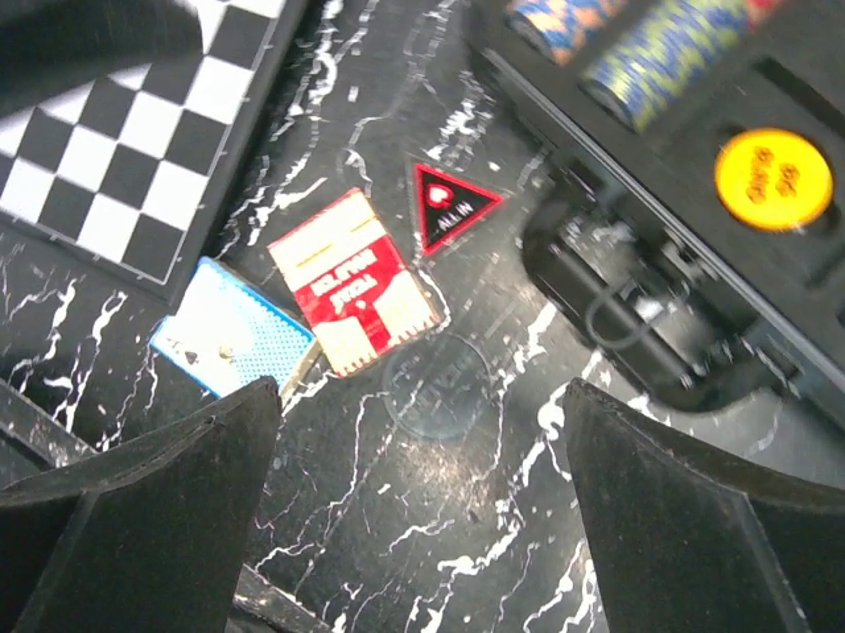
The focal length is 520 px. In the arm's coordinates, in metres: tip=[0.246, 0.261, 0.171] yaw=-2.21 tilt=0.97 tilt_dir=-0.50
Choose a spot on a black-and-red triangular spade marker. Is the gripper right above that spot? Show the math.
Black-and-red triangular spade marker: pixel (453, 203)
Going straight down, the gripper lands at: (471, 379)
Gap right in the image ≈ -0.010 m
Gap up in the image ≈ 0.102 m
Image right, in the arm's axes = (cos(yaw), sin(yaw)) = (cos(-2.21), sin(-2.21)) = (-0.597, -0.803)
Image up, in the arm's axes = (-sin(yaw), cos(yaw)) = (0.803, -0.597)
Move = gap right × image right + gap up × image up = -0.010 × (-0.597, -0.803) + 0.102 × (0.803, -0.597) = (0.088, -0.053) m
Goal = tip + move = (0.246, 0.261) + (0.088, -0.053) = (0.334, 0.208) m
Distance to move = √(0.088² + (-0.053)²) = 0.103 m
Lined up (within 0.02 m)? 0.103 ≥ 0.02, so no
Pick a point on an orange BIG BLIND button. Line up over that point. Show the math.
Orange BIG BLIND button: pixel (773, 174)
Going straight down, the gripper lands at: (471, 379)
Gap right in the image ≈ 0.146 m
Gap up in the image ≈ 0.099 m
Image right, in the arm's axes = (cos(yaw), sin(yaw)) = (cos(-2.21), sin(-2.21)) = (-0.597, -0.803)
Image up, in the arm's axes = (-sin(yaw), cos(yaw)) = (0.803, -0.597)
Move = gap right × image right + gap up × image up = 0.146 × (-0.597, -0.803) + 0.099 × (0.803, -0.597) = (-0.008, -0.176) m
Goal = tip + move = (0.246, 0.261) + (-0.008, -0.176) = (0.238, 0.085) m
Distance to move = √((-0.008)² + (-0.176)²) = 0.176 m
Lined up before moving (within 0.02 m)? 0.176 ≥ 0.02, so no
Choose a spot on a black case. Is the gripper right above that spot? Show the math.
Black case: pixel (770, 286)
Going straight down, the gripper lands at: (471, 379)
Gap right in the image ≈ 0.137 m
Gap up in the image ≈ 0.043 m
Image right, in the arm's axes = (cos(yaw), sin(yaw)) = (cos(-2.21), sin(-2.21)) = (-0.597, -0.803)
Image up, in the arm's axes = (-sin(yaw), cos(yaw)) = (0.803, -0.597)
Move = gap right × image right + gap up × image up = 0.137 × (-0.597, -0.803) + 0.043 × (0.803, -0.597) = (-0.047, -0.136) m
Goal = tip + move = (0.246, 0.261) + (-0.047, -0.136) = (0.199, 0.125) m
Distance to move = √((-0.047)² + (-0.136)²) = 0.144 m
Lined up (within 0.02 m)? 0.144 ≥ 0.02, so no
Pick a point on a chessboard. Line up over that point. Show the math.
Chessboard: pixel (119, 170)
Going straight down, the gripper lands at: (471, 379)
Gap right in the image ≈ -0.224 m
Gap up in the image ≈ 0.132 m
Image right, in the arm's axes = (cos(yaw), sin(yaw)) = (cos(-2.21), sin(-2.21)) = (-0.597, -0.803)
Image up, in the arm's axes = (-sin(yaw), cos(yaw)) = (0.803, -0.597)
Move = gap right × image right + gap up × image up = -0.224 × (-0.597, -0.803) + 0.132 × (0.803, -0.597) = (0.240, 0.101) m
Goal = tip + move = (0.246, 0.261) + (0.240, 0.101) = (0.486, 0.362) m
Distance to move = √(0.240² + 0.101²) = 0.260 m
Lined up before moving (within 0.02 m)? 0.260 ≥ 0.02, so no
